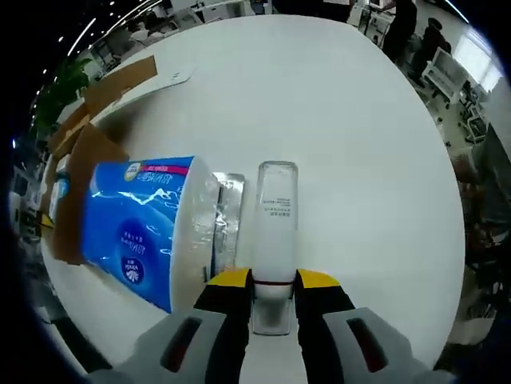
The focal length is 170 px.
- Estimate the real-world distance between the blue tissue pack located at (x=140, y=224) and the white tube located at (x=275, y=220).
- around 80 millimetres
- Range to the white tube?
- around 99 millimetres
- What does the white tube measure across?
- around 24 millimetres
